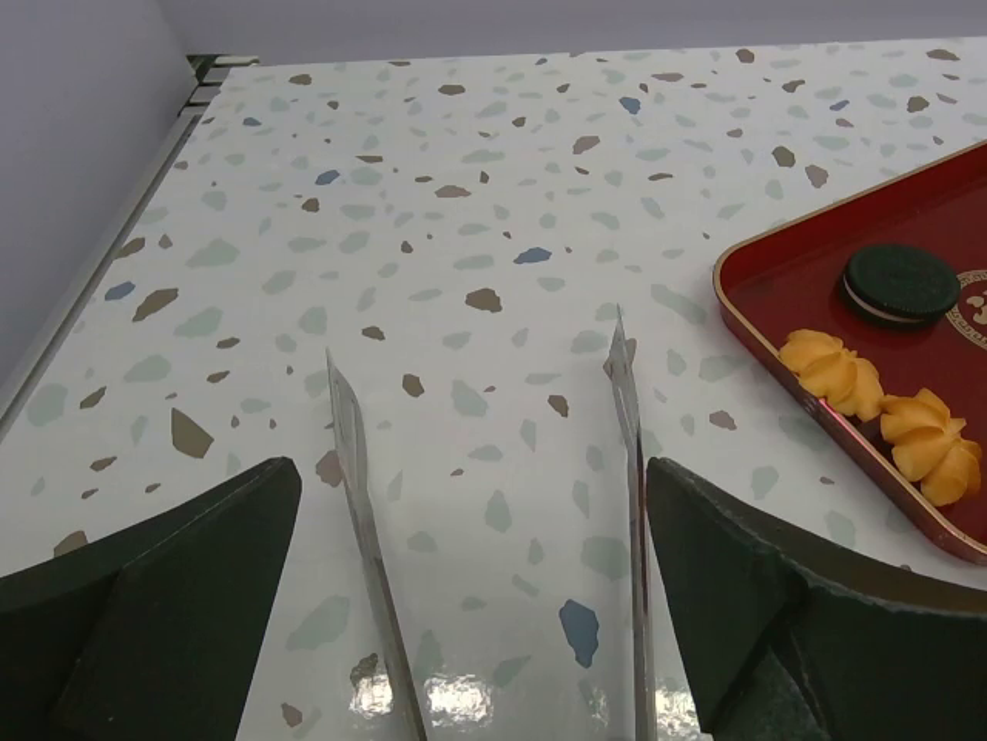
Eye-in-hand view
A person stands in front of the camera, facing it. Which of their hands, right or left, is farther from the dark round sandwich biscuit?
right
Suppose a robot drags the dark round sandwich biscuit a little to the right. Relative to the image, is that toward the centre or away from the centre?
away from the centre
